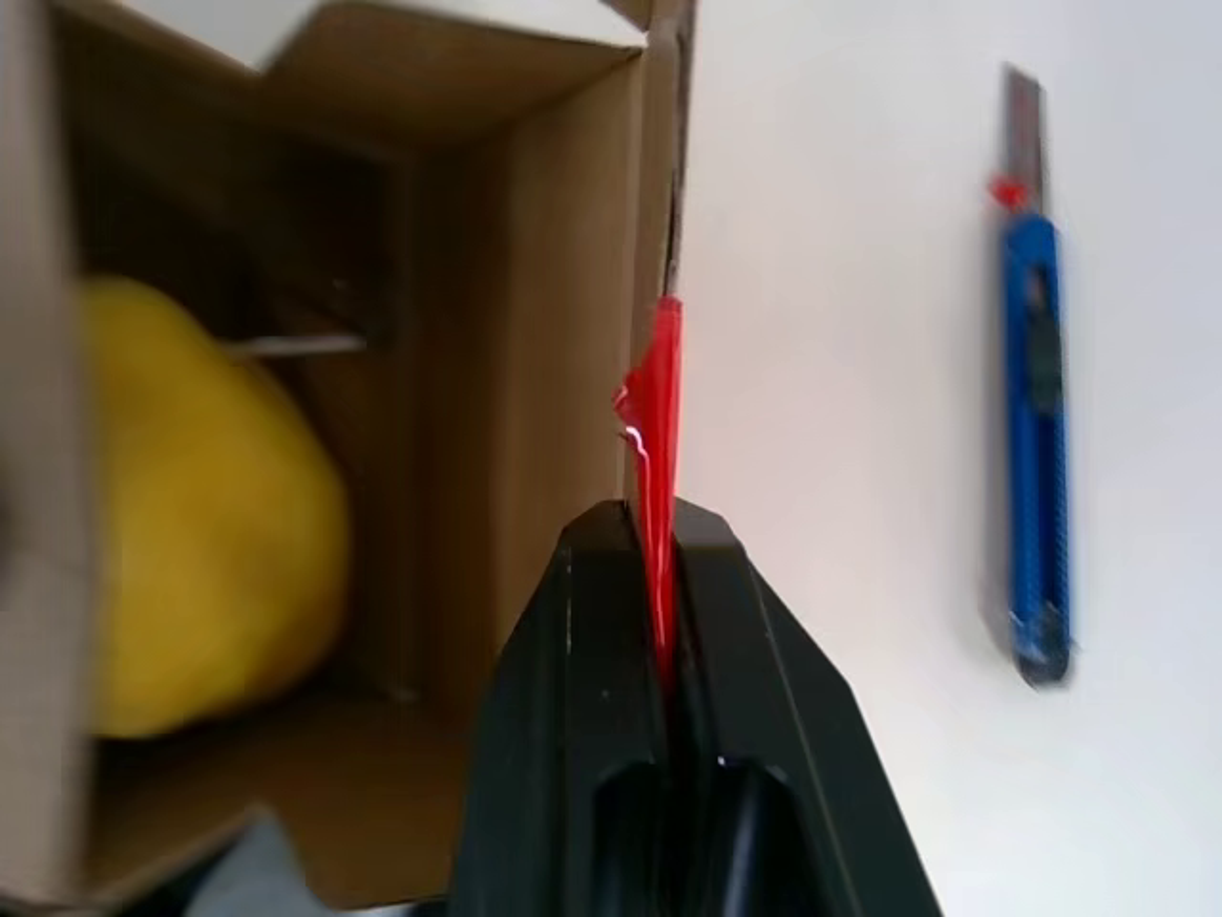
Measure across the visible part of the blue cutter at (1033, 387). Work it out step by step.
Actual size ≈ 15.8 cm
Edges: (1021, 73), (1045, 682)
Apparent size = sqrt((1045 - 1021)^2 + (682 - 73)^2) = 609 px
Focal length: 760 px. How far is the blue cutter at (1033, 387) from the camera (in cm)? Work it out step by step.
Distance from the camera = focal length * actual size / apparent size = 760 * 15.8 / 609 = 19.7 cm
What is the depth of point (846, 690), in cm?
6.4
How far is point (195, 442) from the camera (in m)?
0.11
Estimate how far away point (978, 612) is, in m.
0.20
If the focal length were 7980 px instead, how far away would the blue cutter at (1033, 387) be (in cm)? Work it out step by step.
Distance from the camera = focal length * actual size / apparent size = 7980 * 15.8 / 609 = 207.0 cm
